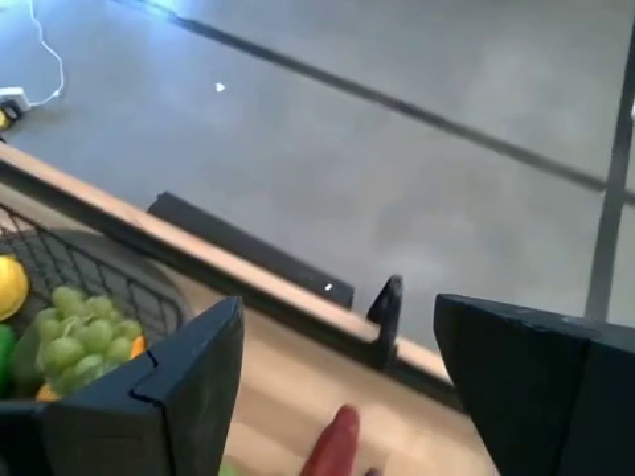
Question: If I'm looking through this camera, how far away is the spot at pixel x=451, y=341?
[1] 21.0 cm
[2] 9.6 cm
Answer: [2] 9.6 cm

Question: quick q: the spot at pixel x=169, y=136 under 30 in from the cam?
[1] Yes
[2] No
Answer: [2] No

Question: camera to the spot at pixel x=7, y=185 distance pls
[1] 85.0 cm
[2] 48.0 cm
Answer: [2] 48.0 cm

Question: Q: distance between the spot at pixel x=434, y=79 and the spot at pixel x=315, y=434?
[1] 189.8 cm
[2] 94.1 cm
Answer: [1] 189.8 cm

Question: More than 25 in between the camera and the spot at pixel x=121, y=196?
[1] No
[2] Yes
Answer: [2] Yes

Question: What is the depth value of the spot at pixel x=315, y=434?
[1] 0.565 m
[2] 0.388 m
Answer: [2] 0.388 m

